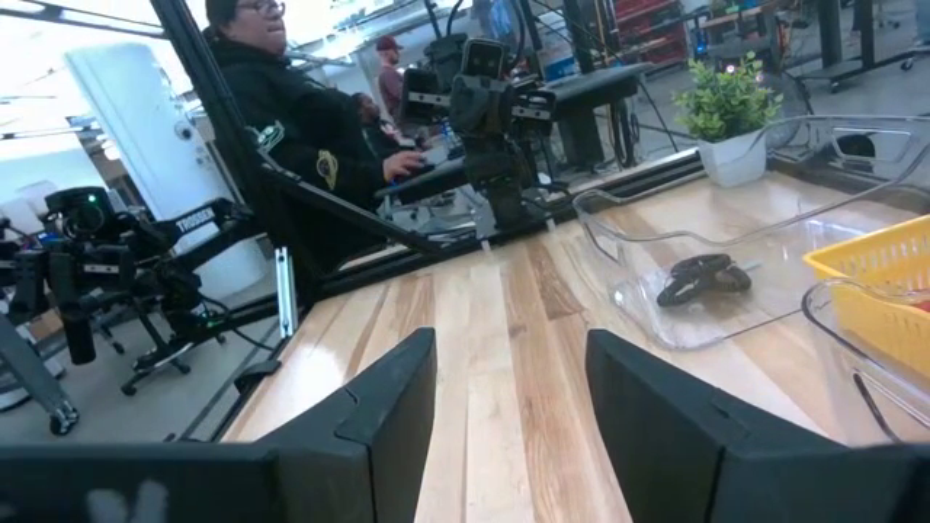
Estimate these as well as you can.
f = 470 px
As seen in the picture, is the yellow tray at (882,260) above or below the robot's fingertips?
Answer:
above
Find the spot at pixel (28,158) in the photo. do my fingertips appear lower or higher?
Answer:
lower
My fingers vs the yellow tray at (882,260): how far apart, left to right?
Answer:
292 mm right
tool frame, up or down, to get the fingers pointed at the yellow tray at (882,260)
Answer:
down
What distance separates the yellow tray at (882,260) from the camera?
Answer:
340 mm
